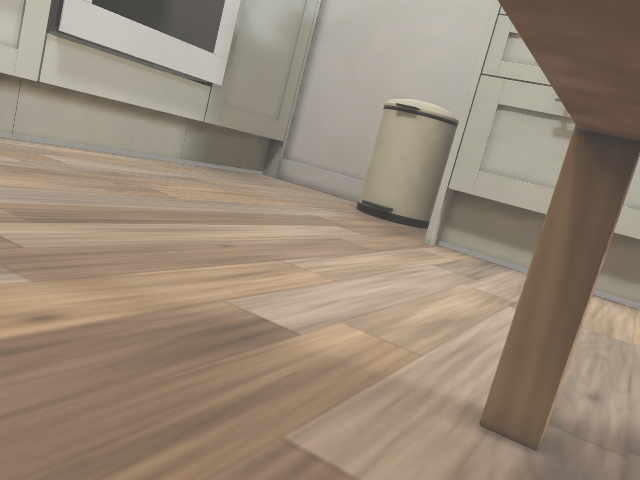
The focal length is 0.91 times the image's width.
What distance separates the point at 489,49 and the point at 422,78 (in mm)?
695

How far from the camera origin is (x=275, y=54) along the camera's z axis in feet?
7.02

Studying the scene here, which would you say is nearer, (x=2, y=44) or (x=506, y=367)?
(x=506, y=367)

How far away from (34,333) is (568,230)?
0.38m

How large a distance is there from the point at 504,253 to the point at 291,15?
48.99 inches

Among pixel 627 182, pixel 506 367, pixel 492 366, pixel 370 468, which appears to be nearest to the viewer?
pixel 370 468

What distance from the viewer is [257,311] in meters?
0.58

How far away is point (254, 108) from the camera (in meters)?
2.13

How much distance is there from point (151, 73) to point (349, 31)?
2.872 feet

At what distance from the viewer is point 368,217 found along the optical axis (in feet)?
5.84

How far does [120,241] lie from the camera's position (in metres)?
0.72

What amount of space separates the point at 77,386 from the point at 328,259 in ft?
2.04

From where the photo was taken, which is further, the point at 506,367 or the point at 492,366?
the point at 492,366

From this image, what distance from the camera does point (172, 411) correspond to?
1.144 ft

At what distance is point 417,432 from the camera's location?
40.6 cm

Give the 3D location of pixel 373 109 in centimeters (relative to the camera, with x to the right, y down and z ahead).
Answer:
(20.0, -48.9, 218.3)

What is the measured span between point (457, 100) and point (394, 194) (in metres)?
0.47

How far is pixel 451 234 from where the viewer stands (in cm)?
152.4

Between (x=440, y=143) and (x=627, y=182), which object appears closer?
(x=627, y=182)

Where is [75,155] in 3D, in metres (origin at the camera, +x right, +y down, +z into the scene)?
(-0.603, -0.208, 1.435)

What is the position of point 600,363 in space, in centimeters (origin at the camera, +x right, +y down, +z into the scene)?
(35.2, 15.5, 73.2)

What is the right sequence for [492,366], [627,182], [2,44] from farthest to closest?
1. [2,44]
2. [492,366]
3. [627,182]

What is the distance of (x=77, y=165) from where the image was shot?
4.175ft
